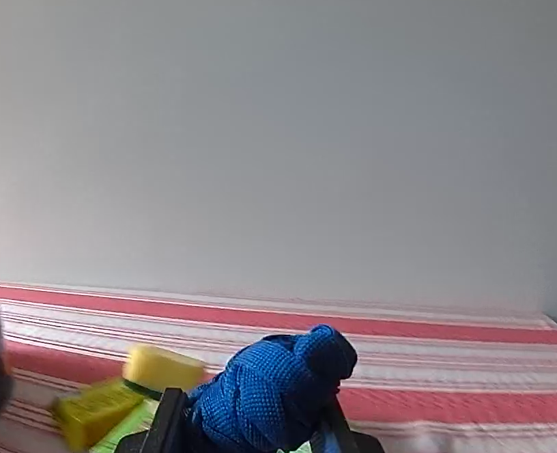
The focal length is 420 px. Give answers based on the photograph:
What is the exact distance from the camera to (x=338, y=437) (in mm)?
88

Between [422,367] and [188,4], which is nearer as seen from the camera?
[422,367]

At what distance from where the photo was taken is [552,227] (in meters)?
0.510

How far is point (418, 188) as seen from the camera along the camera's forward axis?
523 millimetres

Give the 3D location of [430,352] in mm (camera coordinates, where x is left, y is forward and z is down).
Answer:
(-150, 378, 118)

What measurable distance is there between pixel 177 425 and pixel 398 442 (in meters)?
0.192

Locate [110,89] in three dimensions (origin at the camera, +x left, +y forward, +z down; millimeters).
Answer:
(227, 533, -199)

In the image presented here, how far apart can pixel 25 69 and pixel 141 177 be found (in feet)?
0.832

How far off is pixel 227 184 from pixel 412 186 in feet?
0.789

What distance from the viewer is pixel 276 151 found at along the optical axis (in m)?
0.540

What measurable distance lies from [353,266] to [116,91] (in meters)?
0.401

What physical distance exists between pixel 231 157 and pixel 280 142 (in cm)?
6.6

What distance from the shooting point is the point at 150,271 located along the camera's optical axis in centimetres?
57.1

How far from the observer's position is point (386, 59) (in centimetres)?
50.3

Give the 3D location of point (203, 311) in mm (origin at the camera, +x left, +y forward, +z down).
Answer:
(90, 497, 103)

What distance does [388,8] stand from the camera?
0.493 meters

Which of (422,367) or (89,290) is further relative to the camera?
(89,290)

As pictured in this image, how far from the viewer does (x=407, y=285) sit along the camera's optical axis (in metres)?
0.542

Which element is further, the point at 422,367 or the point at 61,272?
the point at 61,272

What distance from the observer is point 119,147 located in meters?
0.547
